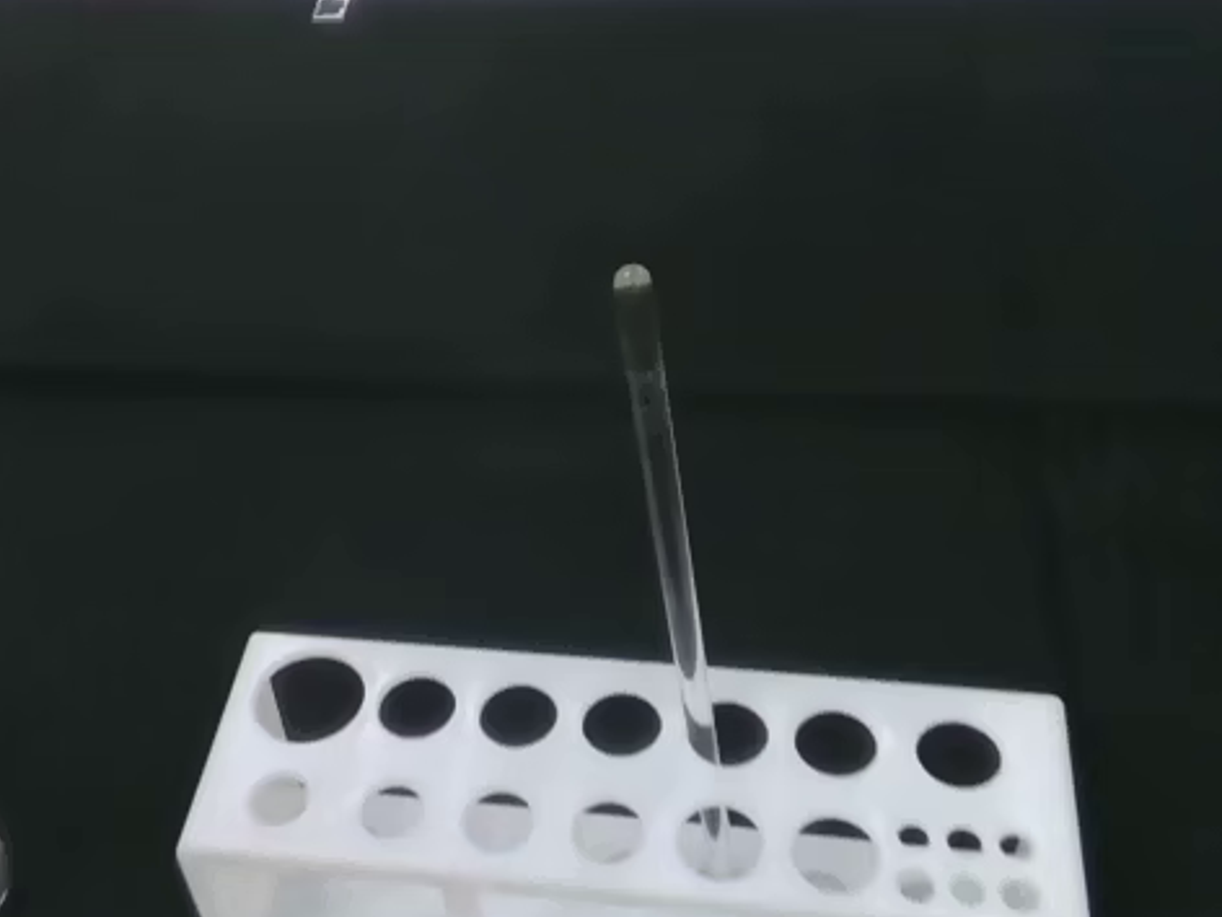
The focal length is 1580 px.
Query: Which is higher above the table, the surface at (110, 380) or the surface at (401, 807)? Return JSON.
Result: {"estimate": "surface at (401, 807)"}
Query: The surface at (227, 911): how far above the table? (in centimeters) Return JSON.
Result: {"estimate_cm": 5.3}
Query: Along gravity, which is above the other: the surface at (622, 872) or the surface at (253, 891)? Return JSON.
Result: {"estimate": "surface at (622, 872)"}
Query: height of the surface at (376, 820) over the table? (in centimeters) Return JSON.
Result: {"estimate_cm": 8.1}
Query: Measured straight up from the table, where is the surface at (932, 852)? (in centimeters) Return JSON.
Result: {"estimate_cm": 8.7}
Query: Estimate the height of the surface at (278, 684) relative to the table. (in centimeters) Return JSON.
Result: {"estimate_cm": 7.8}
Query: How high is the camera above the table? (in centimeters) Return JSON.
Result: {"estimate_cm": 44.8}
